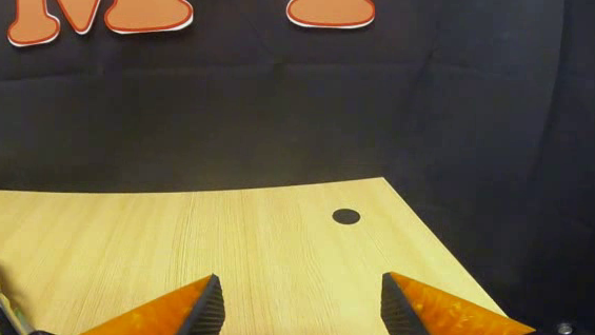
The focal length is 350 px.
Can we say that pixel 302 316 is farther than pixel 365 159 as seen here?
No

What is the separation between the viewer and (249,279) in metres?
0.490

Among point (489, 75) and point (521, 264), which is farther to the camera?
point (521, 264)

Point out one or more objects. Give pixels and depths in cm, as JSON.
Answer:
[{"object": "table", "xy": [269, 239], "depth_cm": 58.5}]

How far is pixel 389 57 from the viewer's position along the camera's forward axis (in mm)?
597

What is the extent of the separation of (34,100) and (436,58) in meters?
0.811

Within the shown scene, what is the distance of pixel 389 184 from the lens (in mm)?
775

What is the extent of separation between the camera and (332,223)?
631 mm

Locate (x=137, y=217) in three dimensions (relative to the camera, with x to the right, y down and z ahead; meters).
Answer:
(-0.314, 0.119, 0.614)

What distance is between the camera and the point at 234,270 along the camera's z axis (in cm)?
50.8

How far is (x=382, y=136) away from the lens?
71.0cm

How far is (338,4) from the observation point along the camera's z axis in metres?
0.516

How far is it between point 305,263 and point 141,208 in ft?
1.187

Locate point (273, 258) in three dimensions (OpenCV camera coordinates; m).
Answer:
(-0.039, 0.170, 0.537)

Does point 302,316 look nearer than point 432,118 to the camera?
Yes

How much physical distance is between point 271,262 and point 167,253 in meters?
0.175

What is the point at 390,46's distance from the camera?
585 mm

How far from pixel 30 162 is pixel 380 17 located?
806 mm
